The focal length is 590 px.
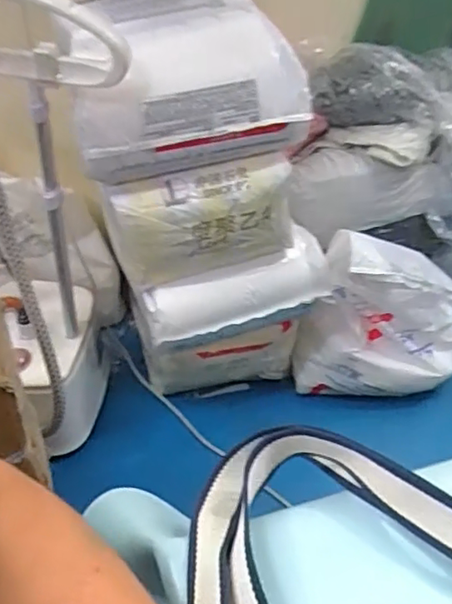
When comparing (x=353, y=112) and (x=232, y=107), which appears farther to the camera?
(x=353, y=112)

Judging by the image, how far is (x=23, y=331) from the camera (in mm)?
1080

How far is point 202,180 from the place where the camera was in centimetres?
98.7

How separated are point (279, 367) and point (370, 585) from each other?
96.3 cm

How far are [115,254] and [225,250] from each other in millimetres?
433

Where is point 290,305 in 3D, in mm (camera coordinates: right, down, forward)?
(124, 6, 1151)

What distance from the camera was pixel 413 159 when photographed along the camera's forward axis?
123.2 cm

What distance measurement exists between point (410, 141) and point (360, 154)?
0.340 feet

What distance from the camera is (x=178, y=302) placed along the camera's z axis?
42.69 inches

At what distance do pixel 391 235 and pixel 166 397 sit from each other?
0.616 m

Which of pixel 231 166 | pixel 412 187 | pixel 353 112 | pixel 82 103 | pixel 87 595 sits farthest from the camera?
pixel 412 187

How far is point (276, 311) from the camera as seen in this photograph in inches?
44.84

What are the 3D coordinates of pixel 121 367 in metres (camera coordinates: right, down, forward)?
(-0.240, 0.150, 1.355)

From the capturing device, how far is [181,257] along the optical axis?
3.365 feet

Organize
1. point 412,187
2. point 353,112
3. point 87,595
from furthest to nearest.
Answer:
point 412,187
point 353,112
point 87,595

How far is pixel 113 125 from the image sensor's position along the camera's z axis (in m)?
0.851

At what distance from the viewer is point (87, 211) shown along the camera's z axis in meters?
1.396

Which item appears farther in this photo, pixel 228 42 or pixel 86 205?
pixel 86 205

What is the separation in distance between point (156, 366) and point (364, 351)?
17.50 inches

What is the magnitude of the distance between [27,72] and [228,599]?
68.0 cm

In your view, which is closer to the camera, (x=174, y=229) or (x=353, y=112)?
(x=174, y=229)

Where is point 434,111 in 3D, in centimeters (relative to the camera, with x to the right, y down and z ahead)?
(45.0, -41.1, 127.2)

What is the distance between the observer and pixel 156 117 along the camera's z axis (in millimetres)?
865
